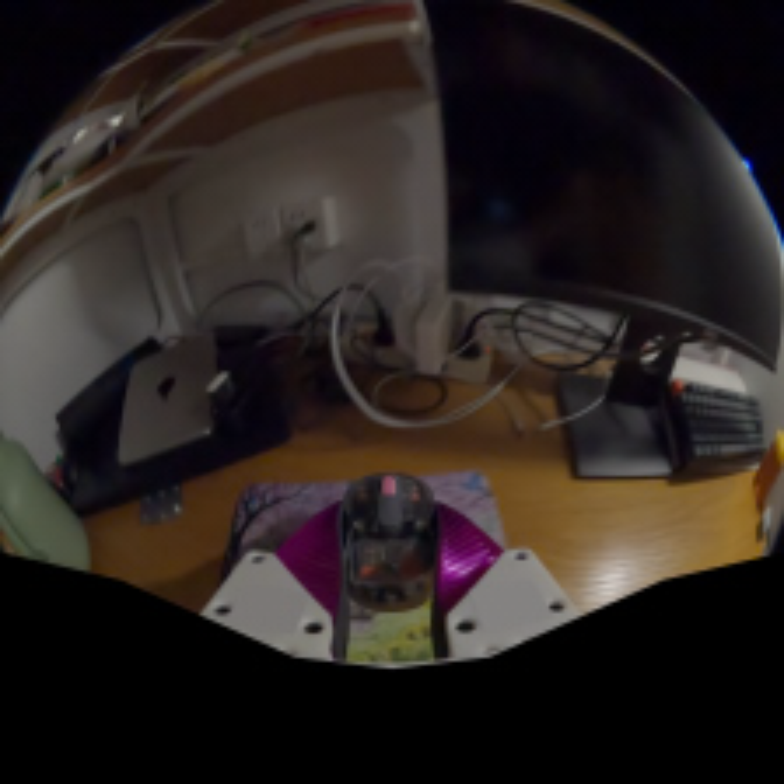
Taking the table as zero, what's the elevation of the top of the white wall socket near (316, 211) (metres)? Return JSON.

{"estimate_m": 0.252}

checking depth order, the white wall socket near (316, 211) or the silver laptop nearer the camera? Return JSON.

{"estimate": "silver laptop"}

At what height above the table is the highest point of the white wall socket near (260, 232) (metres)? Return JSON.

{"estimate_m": 0.247}

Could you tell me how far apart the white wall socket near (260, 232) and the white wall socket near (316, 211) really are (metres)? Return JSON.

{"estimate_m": 0.116}

